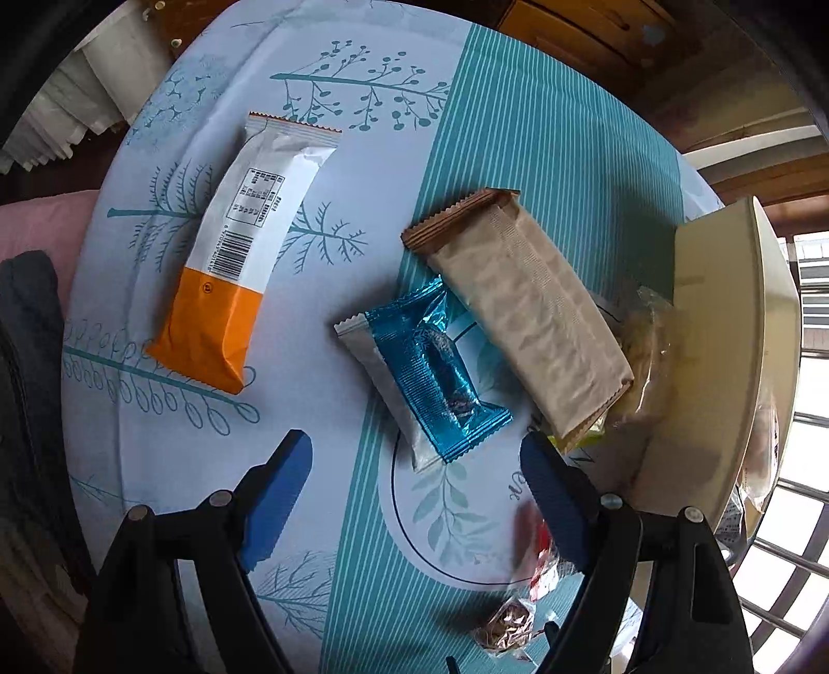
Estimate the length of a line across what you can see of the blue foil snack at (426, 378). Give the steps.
Real size ≈ 7.4 cm
Edges: (388, 304), (465, 452)
Size in the image = √((465 − 388)² + (452 − 304)²) = 167 px
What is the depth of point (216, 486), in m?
0.132
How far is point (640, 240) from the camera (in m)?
0.175
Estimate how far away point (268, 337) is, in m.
0.134
